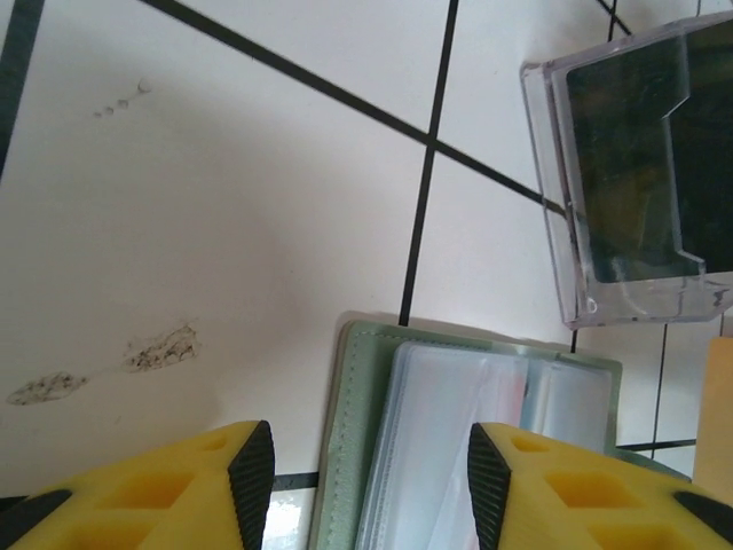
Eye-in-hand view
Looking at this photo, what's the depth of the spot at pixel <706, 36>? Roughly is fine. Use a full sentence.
In this image, the depth of the spot at pixel <706, 36> is roughly 15 centimetres.
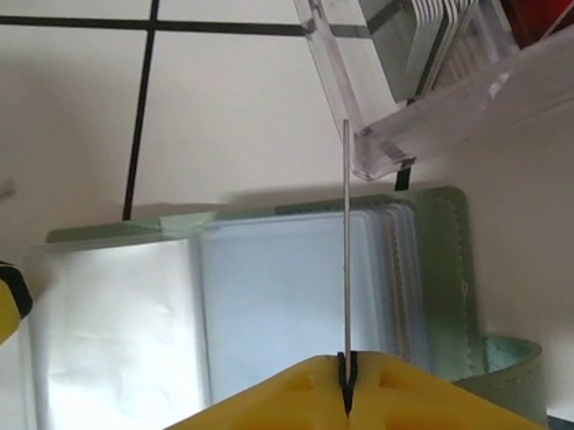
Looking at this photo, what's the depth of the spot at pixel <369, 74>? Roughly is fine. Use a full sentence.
In this image, the depth of the spot at pixel <369, 74> is roughly 16 centimetres.
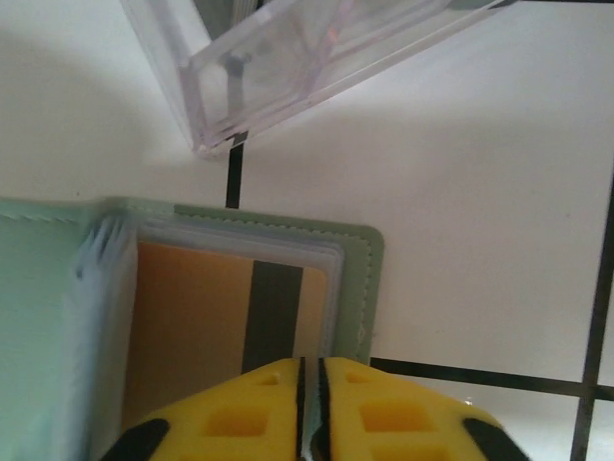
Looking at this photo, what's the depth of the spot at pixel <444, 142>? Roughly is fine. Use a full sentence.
In this image, the depth of the spot at pixel <444, 142> is roughly 10 centimetres.
